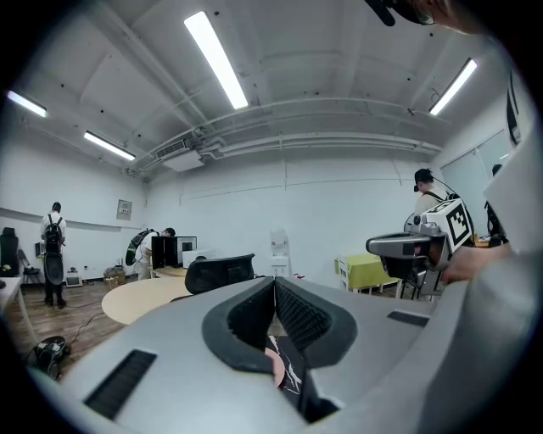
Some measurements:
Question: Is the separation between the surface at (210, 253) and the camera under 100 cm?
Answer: no

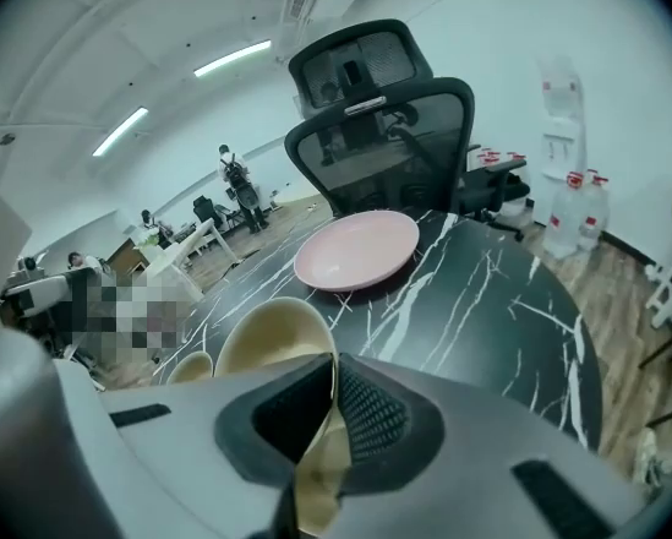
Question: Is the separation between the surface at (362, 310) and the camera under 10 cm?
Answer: no

